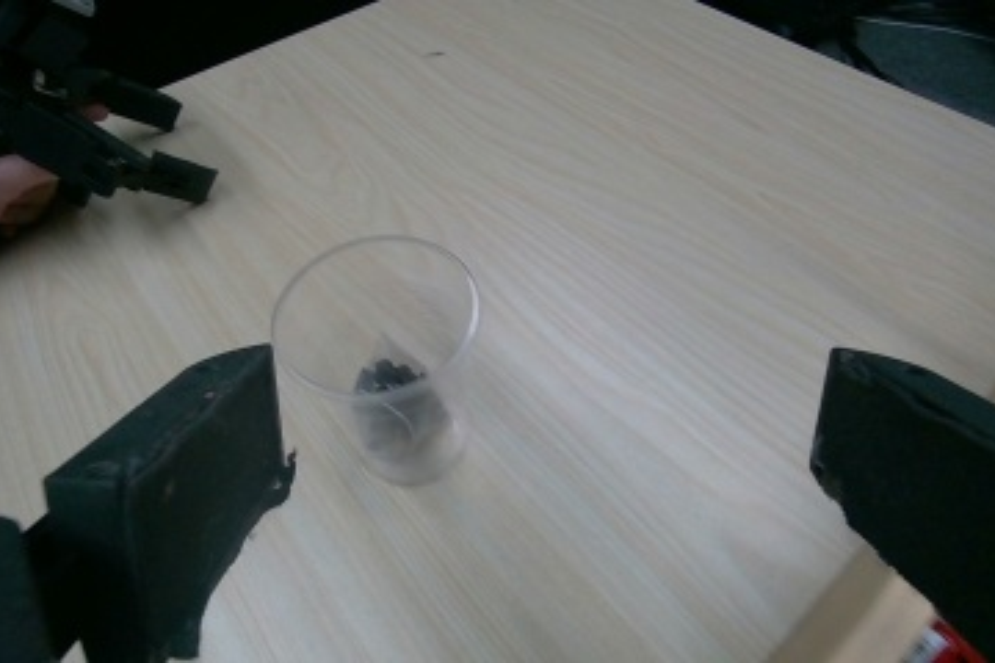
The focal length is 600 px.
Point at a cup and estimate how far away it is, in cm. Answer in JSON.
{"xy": [377, 316], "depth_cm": 24.6}
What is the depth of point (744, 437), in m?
0.269
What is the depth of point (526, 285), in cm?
32.7
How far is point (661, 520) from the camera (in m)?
0.249
